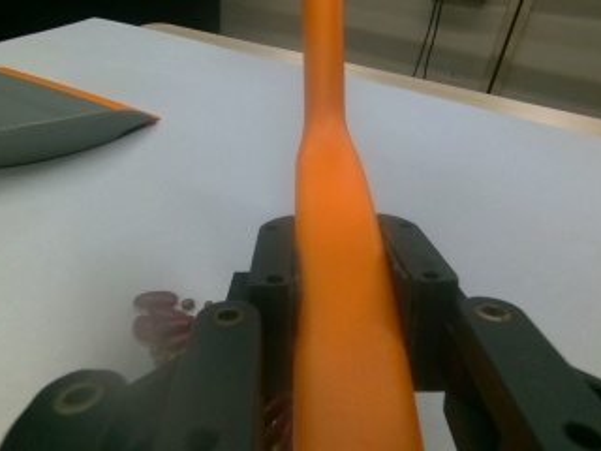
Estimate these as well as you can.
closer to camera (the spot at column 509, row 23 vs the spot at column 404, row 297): The spot at column 404, row 297
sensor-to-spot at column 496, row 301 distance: 7 centimetres
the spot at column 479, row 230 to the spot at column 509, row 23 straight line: 126 centimetres
